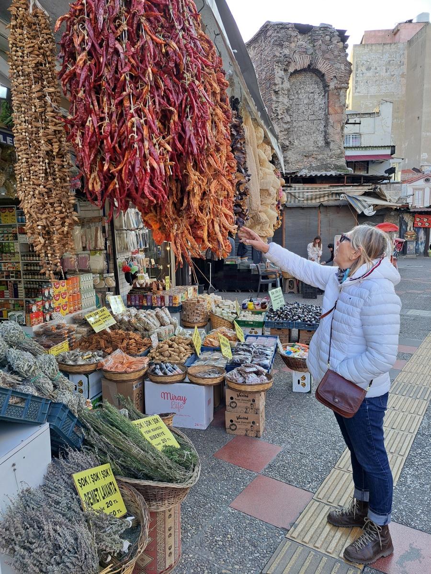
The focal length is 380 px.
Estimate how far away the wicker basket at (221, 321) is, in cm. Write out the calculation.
Opposite edges: (210, 321), (233, 321)
Actual size ≈ 36.2 cm
Size in the image = 233 − 210 = 23 px
Distance = focal length × actual size / size in the image = 380 × 36.2 / 23 = 598.1 cm
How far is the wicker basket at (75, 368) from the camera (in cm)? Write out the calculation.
Opposite edges: (59, 368), (97, 369)
Actual size ≈ 39.2 cm
Size in the image = √((97 − 59)² + (369 − 368)²) = 38 px
Distance = focal length × actual size / size in the image = 380 × 39.2 / 38 = 392.0 cm
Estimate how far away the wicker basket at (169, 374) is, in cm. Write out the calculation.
Opposite edges: (147, 373), (186, 373)
Actual size ≈ 39.6 cm
Size in the image = 186 − 147 = 39 px
Distance = focal length × actual size / size in the image = 380 × 39.6 / 39 = 385.8 cm
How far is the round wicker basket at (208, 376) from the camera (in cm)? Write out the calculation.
Opposite edges: (186, 374), (224, 376)
Actual size ≈ 38.2 cm
Size in the image = √((224 − 186)² + (376 − 374)²) = 38 px
Distance = focal length × actual size / size in the image = 380 × 38.2 / 38 = 382.0 cm
